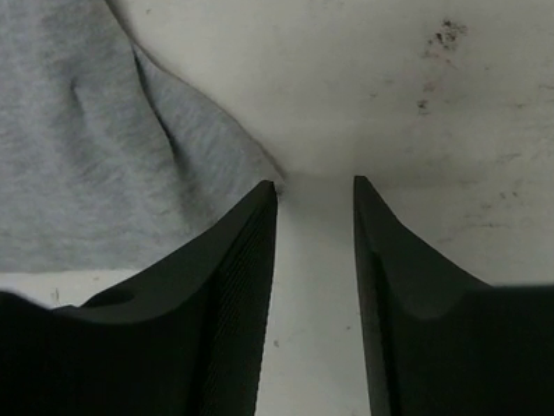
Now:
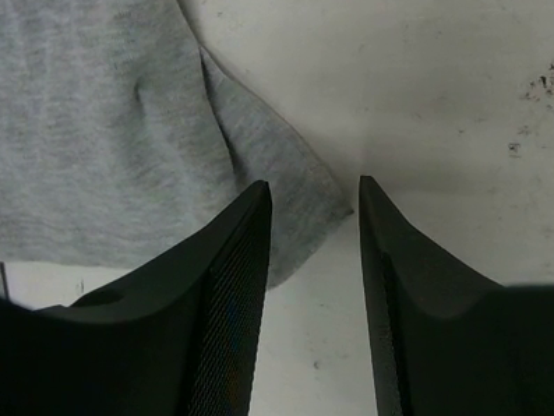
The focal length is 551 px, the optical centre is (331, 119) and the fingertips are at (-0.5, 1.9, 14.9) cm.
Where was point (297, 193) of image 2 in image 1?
[235, 173]
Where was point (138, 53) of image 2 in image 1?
[69, 53]
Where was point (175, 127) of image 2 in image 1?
[112, 121]
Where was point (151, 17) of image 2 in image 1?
[77, 18]
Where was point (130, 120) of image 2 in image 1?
[69, 119]
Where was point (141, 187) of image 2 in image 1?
[90, 184]
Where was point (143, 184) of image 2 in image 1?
[90, 181]
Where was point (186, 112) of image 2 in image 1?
[121, 106]
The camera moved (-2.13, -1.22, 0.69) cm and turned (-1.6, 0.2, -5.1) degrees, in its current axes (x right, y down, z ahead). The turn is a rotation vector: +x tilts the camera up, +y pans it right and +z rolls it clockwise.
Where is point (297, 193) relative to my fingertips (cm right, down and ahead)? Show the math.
Same point in image 1: (235, 173)
Lens distortion: small
Without the rotation = (235, 173) rotated by (1.6, -0.2, 5.1) degrees = (229, 149)
Disparity in x = 229 - 297 = -68 px
Pixels from centre = 229 - 331 = -102 px
Depth = (focal length · move right - pixels from centre · move ahead) / disparity = (551 · (-2.13) - (-102) · 0.69) / (-68) = (-1173.63 - (-70.38)) / (-68) = -1103.25 / (-68) = 16.2 cm
Right of the camera = (x - centre x) · depth / focal length = (297 - 331) · 16.2 / 551 = -1.0 cm
Down from the camera = (y - centre y) · depth / focal length = (193 - 119) · 16.2 / 551 = 2.2 cm
From the fingertips = (right, down, depth) - fingertips = (-1.0, 2.2, 16.2) - (-0.5, 1.9, 14.9) = (-0.5, 0.3, 1.3) cm
Between the fingers? maybe
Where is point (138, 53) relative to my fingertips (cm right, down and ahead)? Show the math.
Same point in image 1: (69, 53)
Lens distortion: small
Without the rotation = (69, 53) rotated by (1.6, -0.2, 5.1) degrees = (73, 14)
Disparity in x = 73 - 138 = -65 px
Pixels from centre = 73 - 331 = -258 px
Depth = (focal length · move right - pixels from centre · move ahead) / disparity = (551 · (-2.13) - (-258) · 0.69) / (-65) = (-1173.63 - (-178.02)) / (-65) = -995.61 / (-65) = 15.3 cm
Right of the camera = (x - centre x) · depth / focal length = (138 - 331) · 15.3 / 551 = -5.4 cm
Down from the camera = (y - centre y) · depth / focal length = (53 - 119) · 15.3 / 551 = -1.8 cm
From the fingertips = (right, down, depth) - fingertips = (-5.4, -1.8, 15.3) - (-0.5, 1.9, 14.9) = (-4.9, -3.7, 0.4) cm
Between the fingers? no
